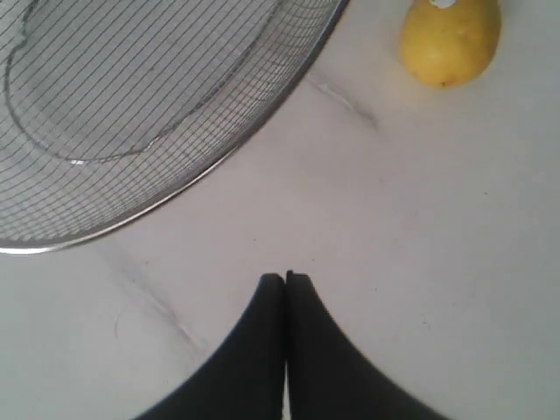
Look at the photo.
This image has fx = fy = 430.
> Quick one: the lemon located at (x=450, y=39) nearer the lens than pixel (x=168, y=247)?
yes
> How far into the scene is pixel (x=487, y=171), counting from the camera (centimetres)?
Around 28.6 centimetres.
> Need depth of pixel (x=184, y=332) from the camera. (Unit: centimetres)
Roughly 27.8 centimetres from the viewpoint.
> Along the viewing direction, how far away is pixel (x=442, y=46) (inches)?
Looks like 9.4 inches.
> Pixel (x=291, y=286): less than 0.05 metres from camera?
no
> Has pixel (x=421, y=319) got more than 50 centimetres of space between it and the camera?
no
